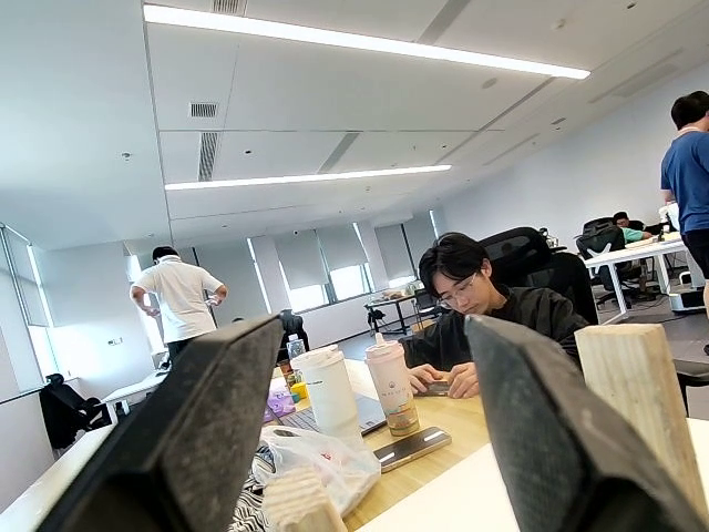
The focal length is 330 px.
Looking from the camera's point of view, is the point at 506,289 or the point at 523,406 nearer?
the point at 523,406

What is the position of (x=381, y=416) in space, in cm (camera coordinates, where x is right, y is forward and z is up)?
(3.6, 75.0, -27.7)

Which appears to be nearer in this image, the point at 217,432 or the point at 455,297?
the point at 217,432

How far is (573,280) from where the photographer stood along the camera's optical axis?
985 millimetres

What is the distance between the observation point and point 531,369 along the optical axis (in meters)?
0.06

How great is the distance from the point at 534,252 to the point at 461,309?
335mm

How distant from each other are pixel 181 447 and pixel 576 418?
2.56 inches

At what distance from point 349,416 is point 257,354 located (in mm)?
603

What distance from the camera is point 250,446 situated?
7.7 cm

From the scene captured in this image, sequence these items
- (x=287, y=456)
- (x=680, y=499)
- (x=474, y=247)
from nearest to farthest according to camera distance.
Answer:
(x=680, y=499)
(x=287, y=456)
(x=474, y=247)

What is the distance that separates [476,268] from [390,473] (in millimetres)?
544

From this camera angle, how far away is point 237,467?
72mm

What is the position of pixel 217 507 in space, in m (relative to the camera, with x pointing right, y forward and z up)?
(-0.029, 0.065, -0.042)

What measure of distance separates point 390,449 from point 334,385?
152mm

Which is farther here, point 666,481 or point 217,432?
point 217,432

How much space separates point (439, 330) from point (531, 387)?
99.6cm

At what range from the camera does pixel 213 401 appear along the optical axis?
0.07 meters

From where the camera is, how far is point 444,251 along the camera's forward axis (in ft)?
2.85

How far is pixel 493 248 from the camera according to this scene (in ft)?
3.55

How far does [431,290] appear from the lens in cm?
91.5

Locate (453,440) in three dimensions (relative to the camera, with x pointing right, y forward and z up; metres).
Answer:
(0.155, 0.593, -0.262)

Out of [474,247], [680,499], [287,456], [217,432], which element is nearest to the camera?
[680,499]

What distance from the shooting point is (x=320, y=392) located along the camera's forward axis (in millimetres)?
641
